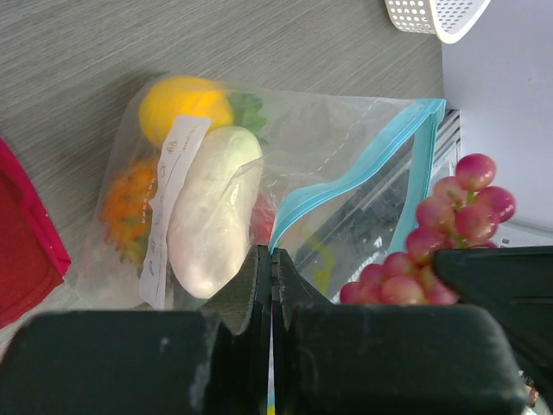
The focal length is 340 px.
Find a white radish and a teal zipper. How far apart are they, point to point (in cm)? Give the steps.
White radish: pixel (208, 233), depth ≈ 20.3 cm
Teal zipper: pixel (304, 199), depth ≈ 14.7 cm
Difference across the image ≈ 5.6 cm
Depth difference = 20.3 - 14.7 = 5.6 cm
Distance = √(difference across the image² + depth difference²) = √(5.6² + 5.6²) = 7.9 cm
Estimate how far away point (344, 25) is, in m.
0.458
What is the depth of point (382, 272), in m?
0.172
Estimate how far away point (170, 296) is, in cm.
21.7
